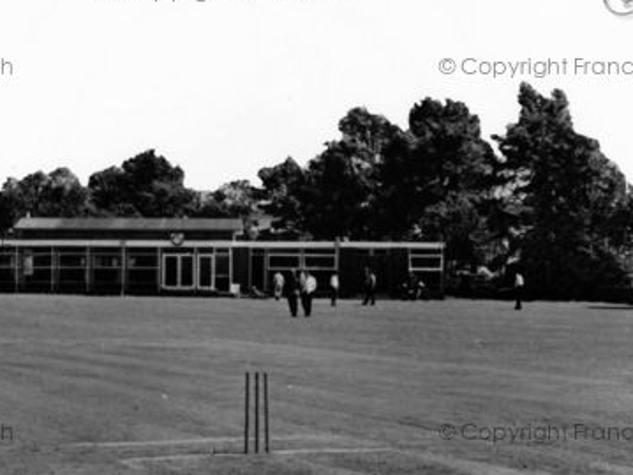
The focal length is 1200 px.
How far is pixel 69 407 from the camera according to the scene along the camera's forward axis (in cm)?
1975

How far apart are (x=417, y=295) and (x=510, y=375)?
44200 millimetres

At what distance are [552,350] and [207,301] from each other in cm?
3454

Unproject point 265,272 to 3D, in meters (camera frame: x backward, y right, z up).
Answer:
(-77.33, -3.29, -2.27)

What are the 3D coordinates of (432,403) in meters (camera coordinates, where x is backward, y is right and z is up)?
(-21.06, 2.01, -2.87)

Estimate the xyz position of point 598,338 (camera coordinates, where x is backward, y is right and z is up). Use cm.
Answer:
(-3765, 862, -309)

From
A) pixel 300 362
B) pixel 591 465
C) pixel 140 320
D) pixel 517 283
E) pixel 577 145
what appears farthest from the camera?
pixel 577 145

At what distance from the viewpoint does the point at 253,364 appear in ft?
88.3

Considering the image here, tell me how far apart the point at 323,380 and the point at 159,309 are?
1163 inches

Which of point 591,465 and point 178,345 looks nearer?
point 591,465

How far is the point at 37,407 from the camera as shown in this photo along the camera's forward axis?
773 inches

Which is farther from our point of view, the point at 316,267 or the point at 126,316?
the point at 316,267

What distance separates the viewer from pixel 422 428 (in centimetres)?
1827

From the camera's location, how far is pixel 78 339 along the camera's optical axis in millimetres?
33142

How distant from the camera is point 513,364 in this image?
2800 centimetres

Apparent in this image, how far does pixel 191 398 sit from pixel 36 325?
64.9 feet

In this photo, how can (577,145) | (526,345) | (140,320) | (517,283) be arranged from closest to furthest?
(526,345), (140,320), (517,283), (577,145)

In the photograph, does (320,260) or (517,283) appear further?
(320,260)

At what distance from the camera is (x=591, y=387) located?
23.7 m

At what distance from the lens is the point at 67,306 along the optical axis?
5497cm

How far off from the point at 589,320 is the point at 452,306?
43.7 ft

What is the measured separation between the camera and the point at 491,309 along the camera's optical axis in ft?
189

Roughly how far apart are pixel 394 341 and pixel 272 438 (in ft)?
58.4
